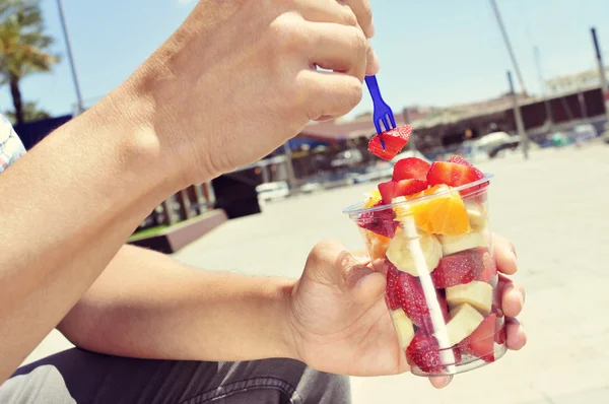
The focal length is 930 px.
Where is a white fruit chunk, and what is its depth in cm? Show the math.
Position in the image: (405, 253)
Opposite edges: (387, 253), (441, 252)
Apparent size = √((441 − 387)² + (253 − 252)²) = 54 px
Real size ≈ 3.3 cm
Depth = focal length × real size / apparent size = 930 × 3.3 / 54 = 56.8 cm
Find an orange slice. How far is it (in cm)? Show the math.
Position in the image: (440, 212)
Opposite edges: (406, 198), (469, 221)
Apparent size = √((469 − 406)² + (221 − 198)²) = 67 px
Real size ≈ 4.1 cm
Depth = focal length × real size / apparent size = 930 × 4.1 / 67 = 56.9 cm
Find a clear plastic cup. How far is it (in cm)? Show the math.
Position in the image: (437, 276)
Opposite edges: (417, 195), (462, 372)
Apparent size = √((462 − 417)² + (372 − 195)²) = 183 px
Real size ≈ 11.5 cm
Depth = focal length × real size / apparent size = 930 × 11.5 / 183 = 58.4 cm
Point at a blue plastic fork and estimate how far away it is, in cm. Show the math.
Position in the image: (380, 109)
Opposite edges: (370, 76), (384, 149)
Apparent size = √((384 − 370)² + (149 − 76)²) = 74 px
Real size ≈ 4.9 cm
Depth = focal length × real size / apparent size = 930 × 4.9 / 74 = 61.6 cm
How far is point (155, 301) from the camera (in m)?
0.68
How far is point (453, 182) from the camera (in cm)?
58.1
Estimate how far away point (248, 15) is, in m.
0.48
